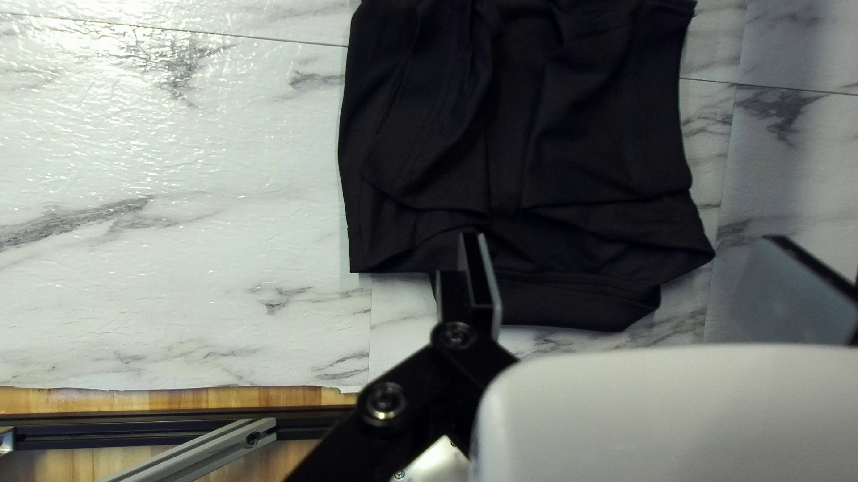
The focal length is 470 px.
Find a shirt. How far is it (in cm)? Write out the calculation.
Position in the image: (555, 299)
Edge pixels: (339, 165), (687, 165)
Size in pixels = 687 − 339 = 348 px
Actual size ≈ 27.9 cm
Distance = focal length × actual size / size in pixels = 470 × 27.9 / 348 = 37.7 cm
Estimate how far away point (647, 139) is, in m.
0.383
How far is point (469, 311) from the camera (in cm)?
11.4
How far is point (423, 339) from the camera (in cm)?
39.8
